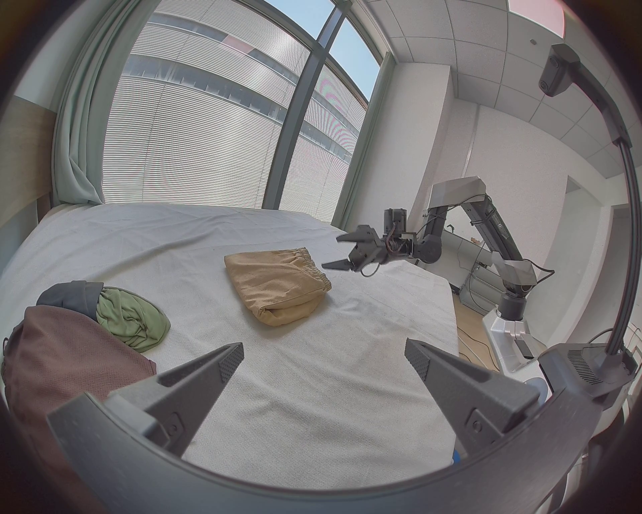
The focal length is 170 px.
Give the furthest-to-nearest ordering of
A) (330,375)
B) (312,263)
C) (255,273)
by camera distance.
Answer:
1. (312,263)
2. (255,273)
3. (330,375)

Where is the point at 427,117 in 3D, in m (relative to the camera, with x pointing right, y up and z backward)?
(1.268, 1.658, -1.504)

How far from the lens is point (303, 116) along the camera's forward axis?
1240 millimetres

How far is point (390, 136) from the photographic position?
177.2cm

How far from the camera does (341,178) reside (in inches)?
80.71

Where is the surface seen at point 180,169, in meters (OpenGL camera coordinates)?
(-0.877, 0.550, -0.827)

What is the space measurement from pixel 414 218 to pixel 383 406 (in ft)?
7.63

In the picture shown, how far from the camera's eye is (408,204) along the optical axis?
1.86 meters

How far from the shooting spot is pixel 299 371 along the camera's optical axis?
245 millimetres

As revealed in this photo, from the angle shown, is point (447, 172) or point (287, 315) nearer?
point (287, 315)

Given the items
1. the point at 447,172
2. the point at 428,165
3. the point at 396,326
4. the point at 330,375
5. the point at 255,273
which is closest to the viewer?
the point at 330,375

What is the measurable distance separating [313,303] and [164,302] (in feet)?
1.04

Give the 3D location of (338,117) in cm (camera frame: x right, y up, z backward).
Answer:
(19.6, 152.5, -157.7)

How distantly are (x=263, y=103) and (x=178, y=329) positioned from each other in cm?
156.0

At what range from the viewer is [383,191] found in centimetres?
196.4

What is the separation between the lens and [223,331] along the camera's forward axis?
0.26 meters

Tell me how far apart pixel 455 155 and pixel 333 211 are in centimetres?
205.8

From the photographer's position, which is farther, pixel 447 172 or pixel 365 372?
pixel 447 172

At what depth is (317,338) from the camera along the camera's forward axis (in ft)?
1.06

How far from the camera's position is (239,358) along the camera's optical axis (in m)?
0.09

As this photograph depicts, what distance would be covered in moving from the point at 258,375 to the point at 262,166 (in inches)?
59.08

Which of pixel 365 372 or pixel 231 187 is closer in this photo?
pixel 365 372

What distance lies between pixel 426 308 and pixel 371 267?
28.7 cm
